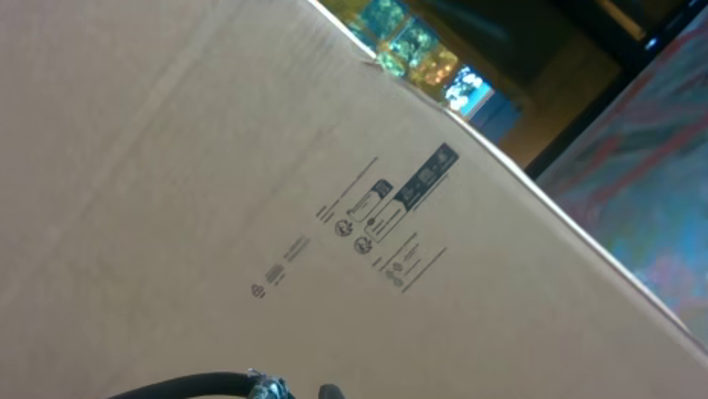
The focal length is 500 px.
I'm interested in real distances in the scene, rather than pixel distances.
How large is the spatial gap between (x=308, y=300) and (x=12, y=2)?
0.38 metres

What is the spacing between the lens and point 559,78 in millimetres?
2265

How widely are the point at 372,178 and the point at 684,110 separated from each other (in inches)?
60.55

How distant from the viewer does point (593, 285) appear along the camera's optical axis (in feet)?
1.45

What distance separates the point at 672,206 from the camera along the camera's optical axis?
128.9 cm

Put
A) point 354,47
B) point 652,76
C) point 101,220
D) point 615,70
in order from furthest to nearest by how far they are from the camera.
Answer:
point 615,70 → point 652,76 → point 101,220 → point 354,47

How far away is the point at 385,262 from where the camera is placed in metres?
0.45

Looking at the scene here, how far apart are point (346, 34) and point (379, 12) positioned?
2.00 meters

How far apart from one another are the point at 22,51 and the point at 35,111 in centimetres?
5.5

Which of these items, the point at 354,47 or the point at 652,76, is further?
the point at 652,76

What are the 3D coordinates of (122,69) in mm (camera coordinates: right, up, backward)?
(-207, 117, -430)

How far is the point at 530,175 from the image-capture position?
216.7cm

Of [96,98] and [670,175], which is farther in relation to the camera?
[670,175]

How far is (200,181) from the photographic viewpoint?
0.45 m

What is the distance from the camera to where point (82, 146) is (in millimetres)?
443

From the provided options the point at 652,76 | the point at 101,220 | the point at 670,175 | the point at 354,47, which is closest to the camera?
the point at 354,47

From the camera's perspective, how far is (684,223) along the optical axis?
120.4 cm

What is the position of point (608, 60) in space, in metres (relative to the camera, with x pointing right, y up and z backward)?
(1.083, 0.595, -2.243)

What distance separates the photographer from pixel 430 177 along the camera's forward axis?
441 mm

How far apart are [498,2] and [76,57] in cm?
214.4

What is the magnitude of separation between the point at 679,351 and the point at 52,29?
2.045 ft

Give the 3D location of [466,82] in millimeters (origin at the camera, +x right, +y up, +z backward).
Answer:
(500, 522, -2305)
